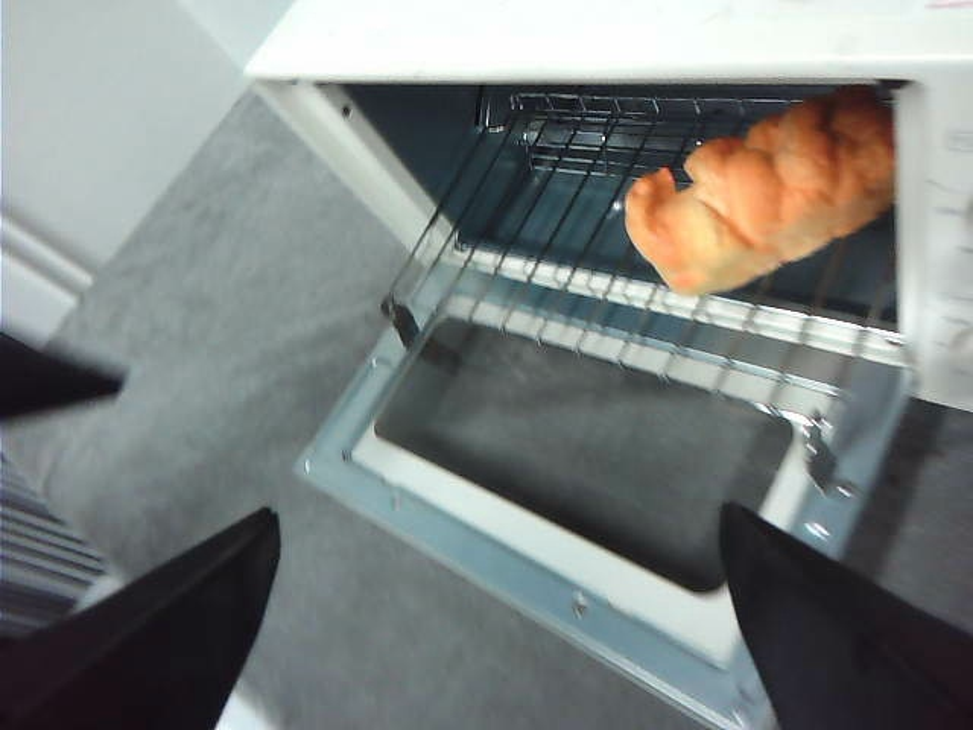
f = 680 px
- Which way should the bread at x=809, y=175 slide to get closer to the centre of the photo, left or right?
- left
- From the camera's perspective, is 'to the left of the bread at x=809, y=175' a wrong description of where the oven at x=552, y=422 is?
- no
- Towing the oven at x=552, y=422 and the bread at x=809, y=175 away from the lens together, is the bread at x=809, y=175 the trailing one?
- yes
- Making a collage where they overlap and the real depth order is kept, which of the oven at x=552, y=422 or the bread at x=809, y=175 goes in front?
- the bread
